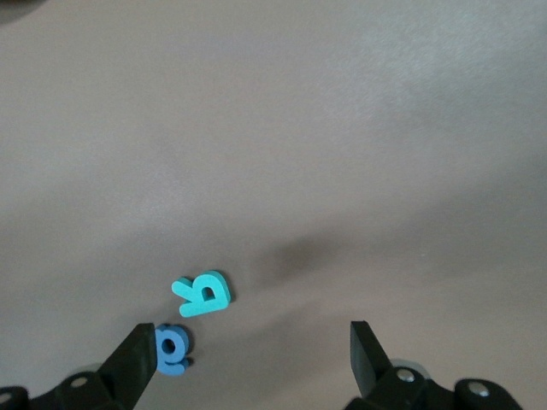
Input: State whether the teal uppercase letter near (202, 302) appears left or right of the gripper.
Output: Left.
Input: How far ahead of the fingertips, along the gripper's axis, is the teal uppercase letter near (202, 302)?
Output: Around 2.0 inches.
